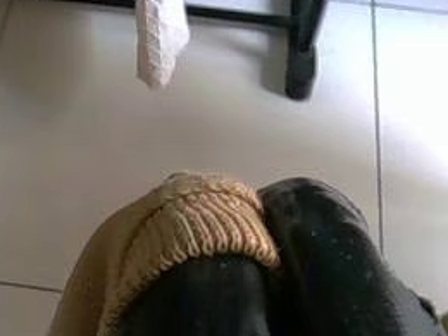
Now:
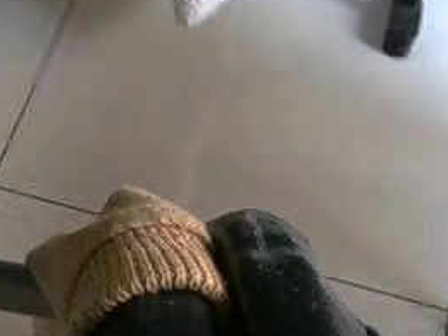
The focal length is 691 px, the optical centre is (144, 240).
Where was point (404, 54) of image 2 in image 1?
[305, 96]
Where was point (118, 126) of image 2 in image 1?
[42, 197]
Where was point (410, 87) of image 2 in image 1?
[319, 126]
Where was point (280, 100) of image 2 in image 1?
[196, 154]
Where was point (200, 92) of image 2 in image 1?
[119, 154]
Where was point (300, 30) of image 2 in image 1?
[207, 85]
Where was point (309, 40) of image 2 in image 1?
[216, 93]
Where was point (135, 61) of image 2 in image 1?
[51, 132]
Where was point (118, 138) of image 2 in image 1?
[43, 209]
